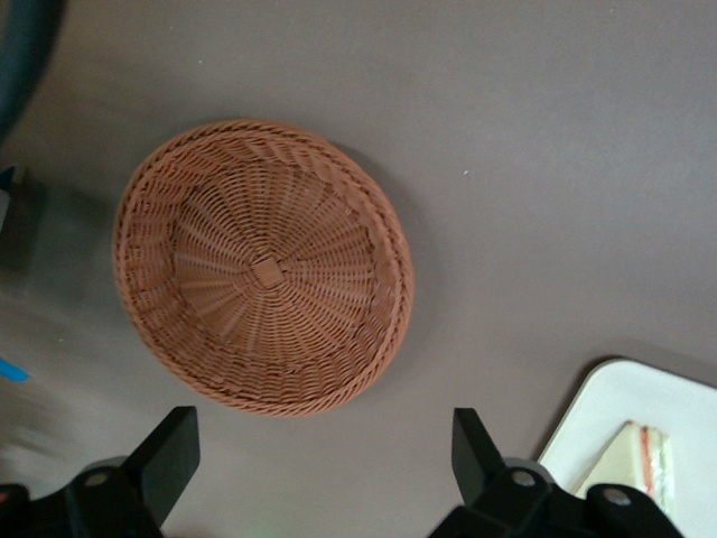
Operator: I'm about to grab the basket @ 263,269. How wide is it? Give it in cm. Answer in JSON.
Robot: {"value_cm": 29.0}
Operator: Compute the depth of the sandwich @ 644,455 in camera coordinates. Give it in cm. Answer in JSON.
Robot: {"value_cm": 46.5}
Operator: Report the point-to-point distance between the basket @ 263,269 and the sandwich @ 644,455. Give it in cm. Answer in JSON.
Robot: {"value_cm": 45.2}
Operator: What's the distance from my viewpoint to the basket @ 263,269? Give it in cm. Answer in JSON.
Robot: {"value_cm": 44.4}
